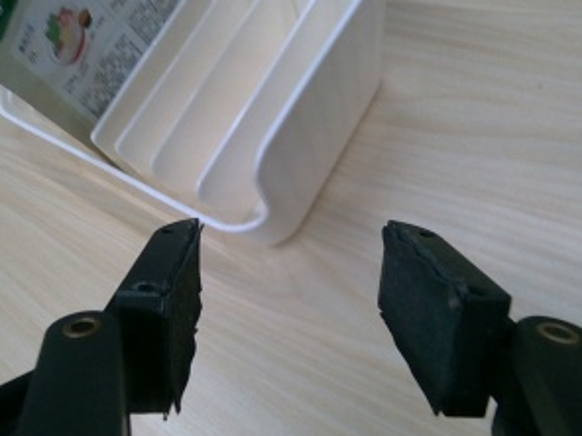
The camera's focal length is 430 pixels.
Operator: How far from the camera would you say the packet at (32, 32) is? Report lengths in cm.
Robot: Maybe 16.9cm.
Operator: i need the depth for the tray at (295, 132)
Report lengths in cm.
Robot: Close to 16.7cm.
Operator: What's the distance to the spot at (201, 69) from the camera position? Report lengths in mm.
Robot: I'd say 228mm.
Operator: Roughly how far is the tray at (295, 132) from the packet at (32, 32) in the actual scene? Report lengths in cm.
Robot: Around 11.9cm.
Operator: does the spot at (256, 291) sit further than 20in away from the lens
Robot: No
